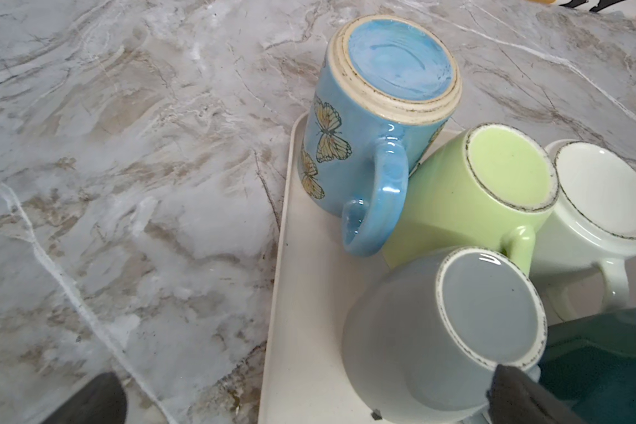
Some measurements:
> The gripper needs to line up with the grey mug; what side-to-side move does that take, in centimeters?
Looks like 5.5 cm right.
> The grey mug is how far from the camera, in centimeters?
I'd estimate 15.2 cm.
